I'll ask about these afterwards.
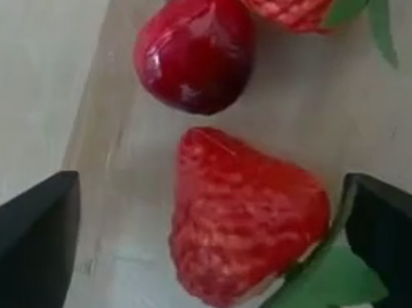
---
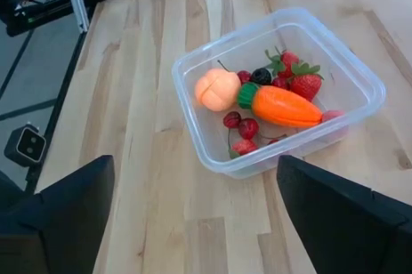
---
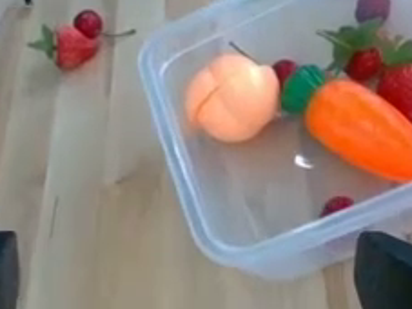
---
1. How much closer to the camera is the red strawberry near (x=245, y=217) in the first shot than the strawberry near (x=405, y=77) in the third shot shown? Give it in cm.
22.2 centimetres
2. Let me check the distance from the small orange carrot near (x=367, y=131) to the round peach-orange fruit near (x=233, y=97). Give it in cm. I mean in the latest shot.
approx. 7.6 centimetres
